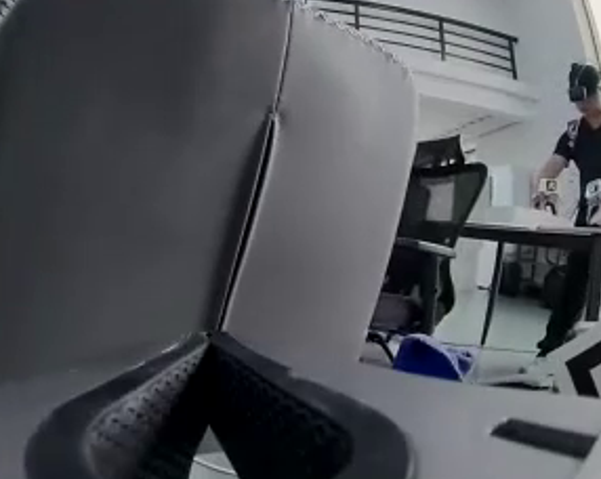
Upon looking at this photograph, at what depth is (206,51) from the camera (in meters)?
0.14

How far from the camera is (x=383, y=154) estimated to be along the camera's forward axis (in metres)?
0.25

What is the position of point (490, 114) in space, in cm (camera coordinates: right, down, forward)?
(290.0, -169.2, 443.6)

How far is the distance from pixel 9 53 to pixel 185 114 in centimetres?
10.0

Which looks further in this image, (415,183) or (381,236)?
(415,183)

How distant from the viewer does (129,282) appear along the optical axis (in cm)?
16.9

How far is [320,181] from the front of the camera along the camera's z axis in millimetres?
218

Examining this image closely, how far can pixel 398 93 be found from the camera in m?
0.24

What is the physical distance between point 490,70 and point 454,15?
3.521ft

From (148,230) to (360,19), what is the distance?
196.52 inches

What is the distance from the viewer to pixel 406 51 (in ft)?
13.75

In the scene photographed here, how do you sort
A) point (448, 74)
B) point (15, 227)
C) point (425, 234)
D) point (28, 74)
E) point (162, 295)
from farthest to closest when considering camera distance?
1. point (448, 74)
2. point (425, 234)
3. point (162, 295)
4. point (15, 227)
5. point (28, 74)

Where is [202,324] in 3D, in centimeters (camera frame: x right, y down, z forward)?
(-6.2, 5.8, 20.5)

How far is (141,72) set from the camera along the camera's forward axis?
0.13 m

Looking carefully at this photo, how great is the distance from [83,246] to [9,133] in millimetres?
73

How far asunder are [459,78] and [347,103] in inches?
189.69

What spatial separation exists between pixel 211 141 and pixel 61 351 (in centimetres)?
16.1

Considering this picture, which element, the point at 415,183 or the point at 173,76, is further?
the point at 415,183

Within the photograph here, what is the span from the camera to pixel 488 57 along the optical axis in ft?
14.59

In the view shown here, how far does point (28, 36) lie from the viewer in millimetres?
95

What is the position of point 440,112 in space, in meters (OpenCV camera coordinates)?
(2.530, -2.095, 5.360)

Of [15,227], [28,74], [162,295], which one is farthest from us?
[162,295]

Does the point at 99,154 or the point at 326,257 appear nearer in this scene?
the point at 99,154
